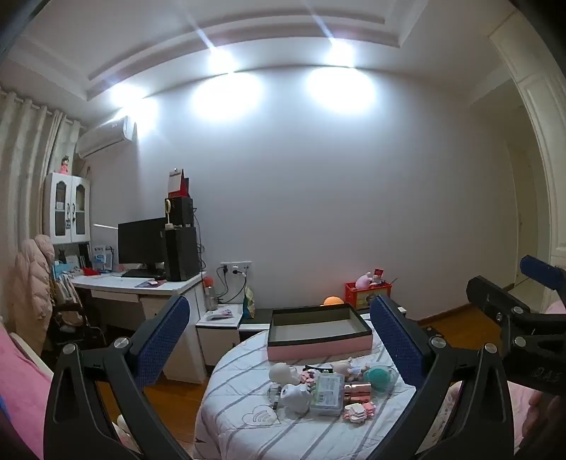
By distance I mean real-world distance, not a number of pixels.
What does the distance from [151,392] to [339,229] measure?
6.159 feet

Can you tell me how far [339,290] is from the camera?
1670 mm

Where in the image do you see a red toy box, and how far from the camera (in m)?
(368,294), 1.450 m

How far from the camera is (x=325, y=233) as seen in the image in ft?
5.46

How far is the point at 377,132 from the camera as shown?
163.8cm

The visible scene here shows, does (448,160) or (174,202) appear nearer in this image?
(174,202)

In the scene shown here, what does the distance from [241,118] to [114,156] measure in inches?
56.67

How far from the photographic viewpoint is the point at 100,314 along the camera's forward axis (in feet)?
5.81

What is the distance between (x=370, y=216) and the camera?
165.4 centimetres

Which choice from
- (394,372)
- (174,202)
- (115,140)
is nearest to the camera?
(394,372)

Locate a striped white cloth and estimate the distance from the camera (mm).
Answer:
(234, 400), 341 mm

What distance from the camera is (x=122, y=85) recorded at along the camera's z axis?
4.509ft

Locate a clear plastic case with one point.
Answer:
[329,395]

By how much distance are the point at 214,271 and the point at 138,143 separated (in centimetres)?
148.9

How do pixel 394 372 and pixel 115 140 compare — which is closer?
pixel 394 372

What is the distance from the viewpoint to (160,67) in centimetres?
133.5

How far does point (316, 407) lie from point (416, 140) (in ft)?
7.15

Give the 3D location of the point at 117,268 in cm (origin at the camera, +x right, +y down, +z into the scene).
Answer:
(-156.0, 34.5, 168.5)

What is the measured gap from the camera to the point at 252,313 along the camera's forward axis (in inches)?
60.48

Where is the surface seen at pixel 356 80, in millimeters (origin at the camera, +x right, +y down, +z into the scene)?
(765, -1482, 1636)
